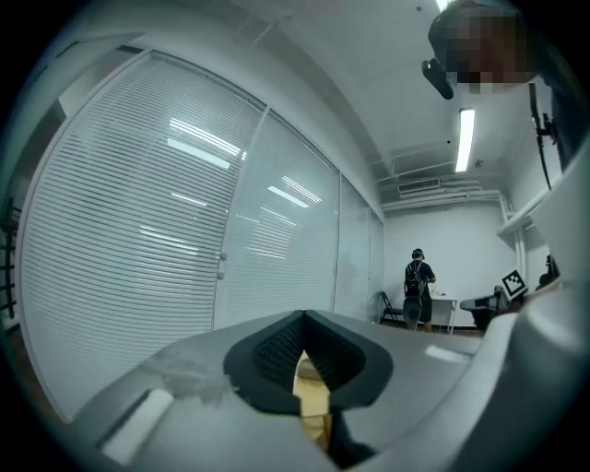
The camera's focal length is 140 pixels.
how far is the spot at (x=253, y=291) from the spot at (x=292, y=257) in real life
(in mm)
They're about 381 millimeters apart.
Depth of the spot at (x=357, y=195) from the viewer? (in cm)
Around 203.7 centimeters.
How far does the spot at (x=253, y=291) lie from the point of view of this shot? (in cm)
Roughly 80.9 centimeters from the viewpoint.
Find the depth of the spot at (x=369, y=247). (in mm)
Looks like 2266 millimeters.
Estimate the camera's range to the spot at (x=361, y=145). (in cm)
Looks like 225.7 centimeters.
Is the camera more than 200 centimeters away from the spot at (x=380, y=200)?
yes
